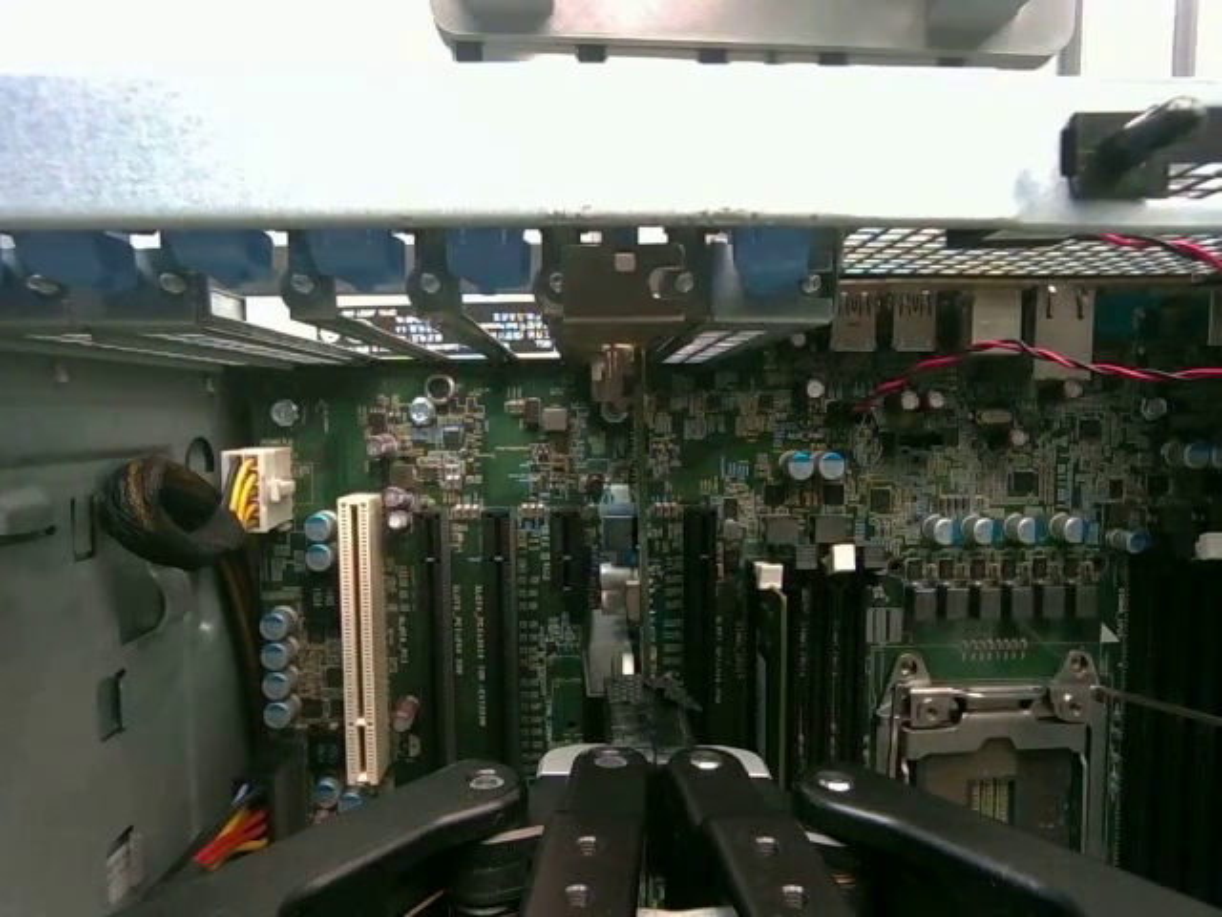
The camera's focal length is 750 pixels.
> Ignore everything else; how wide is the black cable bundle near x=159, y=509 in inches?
about 1.2 in
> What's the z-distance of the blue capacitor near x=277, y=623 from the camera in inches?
about 8.9 in
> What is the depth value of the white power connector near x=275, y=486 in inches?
about 8.4 in
